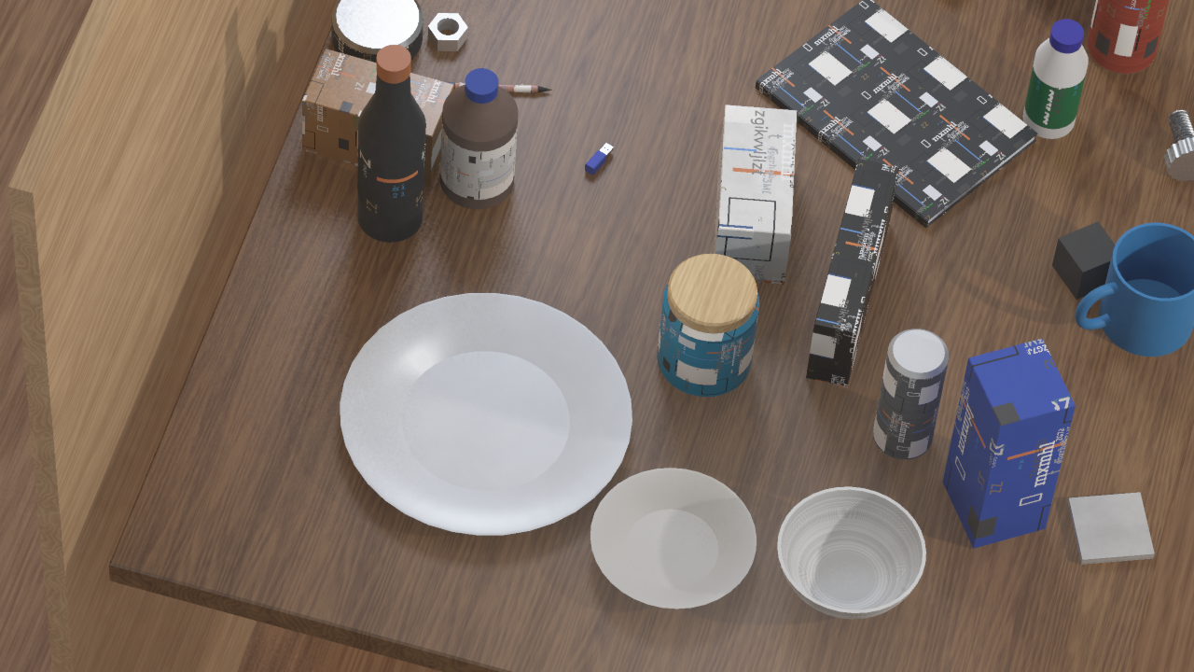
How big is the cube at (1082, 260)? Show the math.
True size ~ 5.8 cm
Edges: (1059, 274), (1113, 242)
Size in the image = sqrt((1113 - 1059)**2 + (274 - 242)**2) = 63 px
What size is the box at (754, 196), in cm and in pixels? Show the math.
True size ~ 15.4 cm
Edges: (750, 272), (760, 107)
Size in the image = sqrt((760 - 750)**2 + (272 - 107)**2) = 165 px
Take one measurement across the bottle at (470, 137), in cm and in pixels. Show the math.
True size ~ 6.8 cm
Edges: (441, 136), (516, 140)
Size in the image = sqrt((516 - 441)**2 + (140 - 136)**2) = 75 px
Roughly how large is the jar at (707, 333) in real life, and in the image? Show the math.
True size ~ 13.1 cm
Edges: (700, 396), (716, 254)
Size in the image = sqrt((716 - 700)**2 + (396 - 254)**2) = 143 px
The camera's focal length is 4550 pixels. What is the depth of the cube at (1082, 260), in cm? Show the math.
Depth = focal length * true size / size in the image = 4550 * 5.8 / 63 = 418.9 cm
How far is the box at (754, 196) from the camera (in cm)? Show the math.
Depth = focal length * true size / size in the image = 4550 * 15.4 / 165 = 424.7 cm
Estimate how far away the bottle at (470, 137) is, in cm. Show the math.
Depth = focal length * true size / size in the image = 4550 * 6.8 / 75 = 412.5 cm
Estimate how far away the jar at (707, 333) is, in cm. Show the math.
Depth = focal length * true size / size in the image = 4550 * 13.1 / 143 = 416.8 cm
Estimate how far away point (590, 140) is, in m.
4.209
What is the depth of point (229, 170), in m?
4.171
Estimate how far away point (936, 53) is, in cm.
427.5
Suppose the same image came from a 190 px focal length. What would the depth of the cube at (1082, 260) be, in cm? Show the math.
Depth = focal length * true size / size in the image = 190 * 5.8 / 63 = 17.5 cm
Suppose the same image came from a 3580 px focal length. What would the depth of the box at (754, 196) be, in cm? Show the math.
Depth = focal length * true size / size in the image = 3580 * 15.4 / 165 = 334.1 cm
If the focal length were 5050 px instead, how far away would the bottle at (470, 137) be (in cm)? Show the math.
Depth = focal length * true size / size in the image = 5050 * 6.8 / 75 = 457.9 cm
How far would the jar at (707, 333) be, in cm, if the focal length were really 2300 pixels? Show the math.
Depth = focal length * true size / size in the image = 2300 * 13.1 / 143 = 210.7 cm
